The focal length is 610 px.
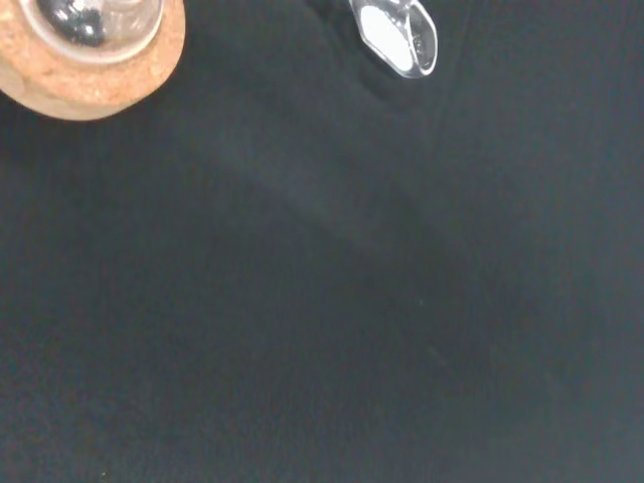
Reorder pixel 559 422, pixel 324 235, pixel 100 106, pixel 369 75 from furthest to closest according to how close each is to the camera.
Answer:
pixel 559 422
pixel 369 75
pixel 324 235
pixel 100 106

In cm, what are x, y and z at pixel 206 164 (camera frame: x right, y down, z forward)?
(-5.5, -3.6, 28.6)

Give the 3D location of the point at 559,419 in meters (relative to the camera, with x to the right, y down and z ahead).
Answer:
(0.180, 0.135, 0.475)

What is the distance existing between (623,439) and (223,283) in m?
0.422

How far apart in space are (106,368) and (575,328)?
377mm

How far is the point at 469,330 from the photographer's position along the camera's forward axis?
408 millimetres

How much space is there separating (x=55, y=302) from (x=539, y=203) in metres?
0.355

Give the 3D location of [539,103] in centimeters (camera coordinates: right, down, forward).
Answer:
(16.4, -10.7, 47.2)

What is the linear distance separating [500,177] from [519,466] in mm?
205

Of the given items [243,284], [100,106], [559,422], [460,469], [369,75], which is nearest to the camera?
[100,106]

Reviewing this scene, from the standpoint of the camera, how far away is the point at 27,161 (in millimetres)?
236

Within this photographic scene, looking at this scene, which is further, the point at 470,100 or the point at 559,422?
the point at 559,422

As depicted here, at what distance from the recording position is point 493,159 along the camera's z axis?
432 millimetres

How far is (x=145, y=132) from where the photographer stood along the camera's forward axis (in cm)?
26.7

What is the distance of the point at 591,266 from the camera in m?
0.515

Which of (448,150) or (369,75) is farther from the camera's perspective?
(448,150)

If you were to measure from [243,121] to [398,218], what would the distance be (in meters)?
0.118

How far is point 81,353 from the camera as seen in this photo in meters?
0.248

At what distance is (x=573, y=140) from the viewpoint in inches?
19.82

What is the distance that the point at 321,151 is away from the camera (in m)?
0.331

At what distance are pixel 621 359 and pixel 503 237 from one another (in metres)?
0.199

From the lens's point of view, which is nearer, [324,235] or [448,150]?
[324,235]

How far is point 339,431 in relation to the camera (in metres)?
0.332
